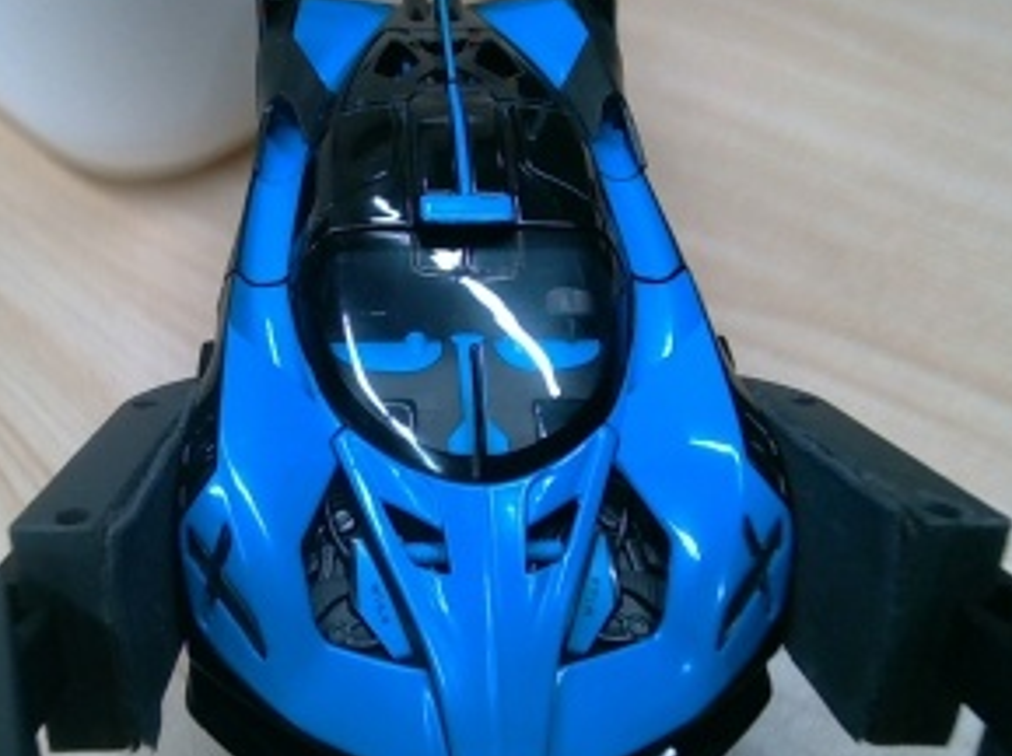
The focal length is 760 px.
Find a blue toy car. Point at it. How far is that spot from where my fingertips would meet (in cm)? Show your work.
Where the fingertips would meet: at (458, 414), depth ≈ 11.2 cm
Blue toy car: at (484, 526), depth ≈ 6.9 cm
Forward = object depth - fingertip depth = 6.9 - 11.2 = -4.3 cm
Right of the fingertips ≈ -0.1 cm
Down from the fingertips ≈ 0.8 cm
Straight-line distance = √(forward² + right² + down²) = √((-4.3)² + (-0.1)² + 0.8²) = 4.4 cm
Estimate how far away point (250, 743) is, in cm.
7.0
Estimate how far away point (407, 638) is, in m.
0.07
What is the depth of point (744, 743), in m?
0.11
